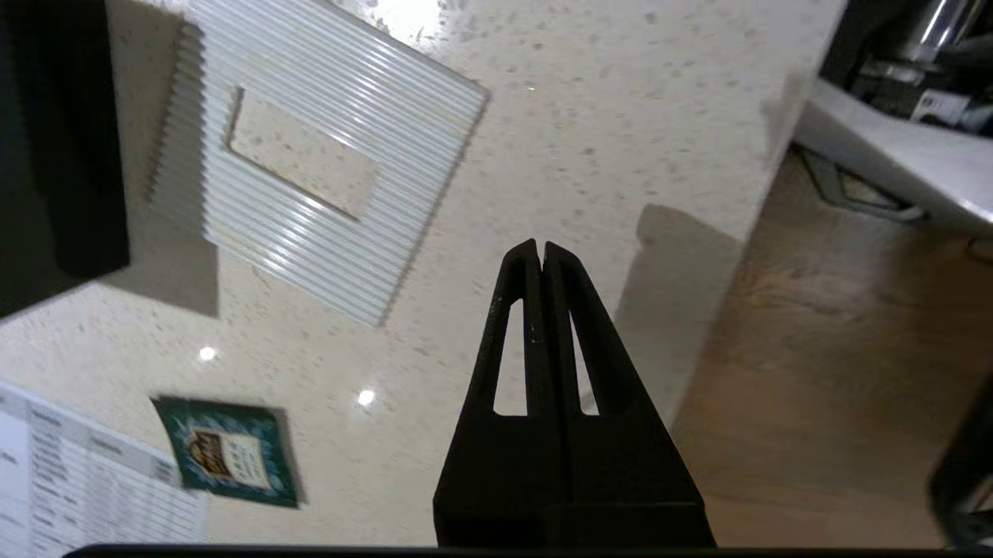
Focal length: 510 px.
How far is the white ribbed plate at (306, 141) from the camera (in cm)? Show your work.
Physical span ≈ 12.7 cm
Edges: (175, 72), (432, 209)
Apparent span = √((432 - 175)² + (209 - 72)²) = 291 px
Depth = focal length × physical span / apparent span = 510 × 12.7 / 291 = 22.3 cm
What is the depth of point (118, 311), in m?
0.28
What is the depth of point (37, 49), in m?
0.20
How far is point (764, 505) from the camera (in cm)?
120.0
